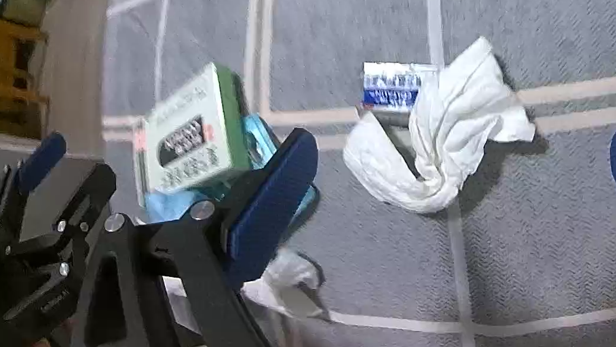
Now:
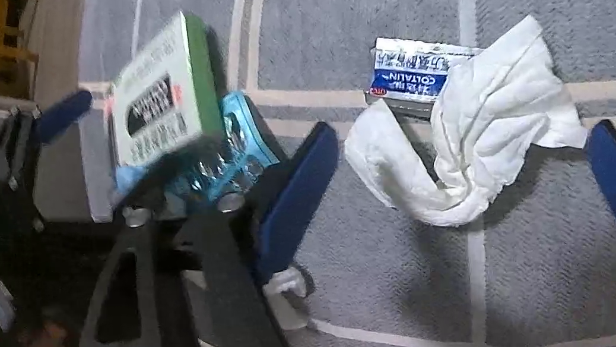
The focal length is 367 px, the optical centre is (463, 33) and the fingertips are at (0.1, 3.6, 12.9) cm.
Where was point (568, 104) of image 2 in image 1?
[517, 106]
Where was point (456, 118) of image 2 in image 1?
[427, 122]
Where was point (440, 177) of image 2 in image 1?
[419, 172]
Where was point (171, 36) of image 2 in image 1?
[203, 83]
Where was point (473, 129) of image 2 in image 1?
[440, 131]
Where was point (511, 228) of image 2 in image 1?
[483, 214]
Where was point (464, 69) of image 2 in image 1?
[432, 83]
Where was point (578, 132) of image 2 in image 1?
[528, 128]
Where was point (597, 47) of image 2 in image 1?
[544, 58]
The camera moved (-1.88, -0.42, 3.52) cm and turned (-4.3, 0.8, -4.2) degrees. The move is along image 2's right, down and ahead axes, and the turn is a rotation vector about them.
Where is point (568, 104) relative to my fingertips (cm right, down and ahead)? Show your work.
Match in image 1: (517, 106)
Lens distortion: small
Without the rotation = (517, 106) rotated by (4.3, -0.8, 4.2) degrees = (507, 81)
Disparity in x = 507 - 568 = -61 px
Pixels from centre = 507 - 463 = 44 px
Depth = (focal length * move right - pixels from centre * move ahead) / disparity = (367 * (-1.88) - 44 * 3.52) / (-61) = (-689.96 - 154.88) / (-61) = -844.84 / (-61) = 13.8 cm
Right of the camera ~ 4.2 cm
Down from the camera ~ 2.8 cm
Offset = (right, down, depth) - fingertips = (4.2, 2.8, 13.8) - (0.1, 3.6, 12.9) = (4.1, -0.8, 0.9) cm
Would closing now pinch that exact spot? maybe
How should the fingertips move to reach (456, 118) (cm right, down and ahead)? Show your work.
Match in image 1: (427, 122)
Lens distortion: small
Without the rotation = (427, 122) rotated by (4.3, -0.8, 4.2) degrees = (417, 90)
Disparity in x = 417 - 456 = -39 px
Pixels from centre = 417 - 463 = -46 px
Depth = (focal length * move right - pixels from centre * move ahead) / disparity = (367 * (-1.88) - (-46) * 3.52) / (-39) = (-689.96 - (-161.92)) / (-39) = -528.04 / (-39) = 13.5 cm
Right of the camera = (x - centre x) * depth / focal length = (456 - 463) * 13.5 / 367 = -0.3 cm
Down from the camera = (y - centre y) * depth / focal length = (118 - 33) * 13.5 / 367 = 3.1 cm
Offset = (right, down, depth) - fingertips = (-0.3, 3.1, 13.5) - (0.1, 3.6, 12.9) = (-0.4, -0.5, 0.6) cm
Would closing now pinch that exact spot? maybe
